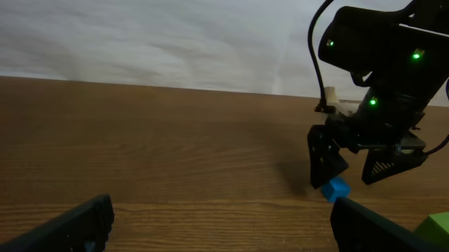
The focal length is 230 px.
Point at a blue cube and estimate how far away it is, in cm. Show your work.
Location: (337, 189)
Edges: (325, 197), (346, 183)
Size in pixels = sqrt((346 - 325)**2 + (197 - 183)**2) = 25 px
True size ~ 3.8 cm
Distance from the camera = focal length * true size / size in pixels = 230 * 3.8 / 25 = 35.0 cm
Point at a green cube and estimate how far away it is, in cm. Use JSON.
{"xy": [437, 227], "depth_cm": 21.5}
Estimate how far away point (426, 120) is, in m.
0.657
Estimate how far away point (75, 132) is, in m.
0.405
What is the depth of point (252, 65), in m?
0.619
